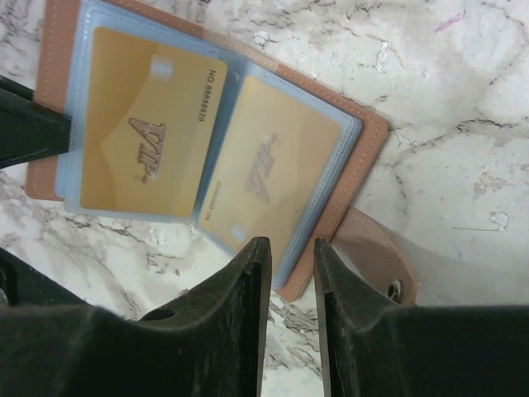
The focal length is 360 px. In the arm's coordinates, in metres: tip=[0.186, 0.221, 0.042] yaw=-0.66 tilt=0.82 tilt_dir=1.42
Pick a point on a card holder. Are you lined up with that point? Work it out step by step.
Card holder: pixel (127, 16)
Where the gripper would land if lowered vertically: (313, 233)
Error right in the picture ≈ -0.060 m
Error up in the picture ≈ 0.093 m
Picture right, in the arm's axes = (cos(yaw), sin(yaw)) = (cos(-0.66), sin(-0.66)) = (0.790, -0.613)
Picture up, in the arm's axes = (-sin(yaw), cos(yaw)) = (0.613, 0.790)
Move = error right * picture right + error up * picture up = -0.060 * (0.790, -0.613) + 0.093 * (0.613, 0.790) = (0.010, 0.110) m
Target = tip + move = (0.186, 0.221) + (0.010, 0.110) = (0.196, 0.331) m
Length of the move = sqrt(0.010^2 + 0.110^2) = 0.110 m
Lined up (within 0.02 m)? 0.110 >= 0.02, so no
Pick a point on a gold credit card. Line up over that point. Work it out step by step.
Gold credit card: pixel (156, 83)
Where the gripper would land if lowered vertically: (313, 233)
Error right in the picture ≈ -0.060 m
Error up in the picture ≈ 0.069 m
Picture right, in the arm's axes = (cos(yaw), sin(yaw)) = (cos(-0.66), sin(-0.66)) = (0.790, -0.613)
Picture up, in the arm's axes = (-sin(yaw), cos(yaw)) = (0.613, 0.790)
Move = error right * picture right + error up * picture up = -0.060 * (0.790, -0.613) + 0.069 * (0.613, 0.790) = (-0.005, 0.091) m
Target = tip + move = (0.186, 0.221) + (-0.005, 0.091) = (0.181, 0.312) m
Length of the move = sqrt((-0.005)^2 + 0.091^2) = 0.091 m
Lined up to begin with (within 0.02 m)? 0.091 >= 0.02, so no
